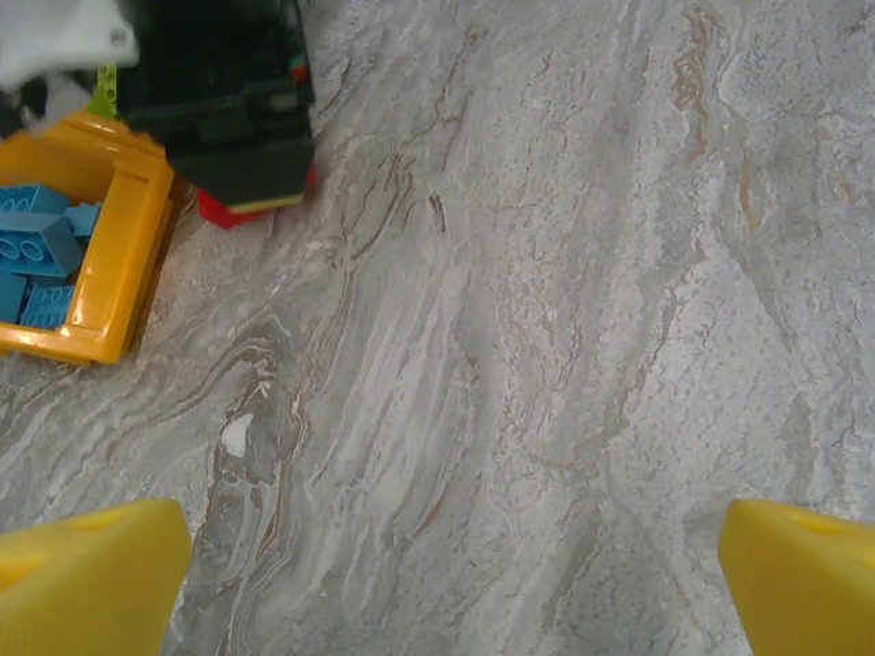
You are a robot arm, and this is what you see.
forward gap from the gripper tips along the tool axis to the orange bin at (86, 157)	24.3 cm
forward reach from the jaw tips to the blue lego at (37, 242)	21.8 cm
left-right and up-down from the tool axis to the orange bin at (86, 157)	20.7 cm left, 2.9 cm up
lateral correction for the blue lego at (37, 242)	23.2 cm left
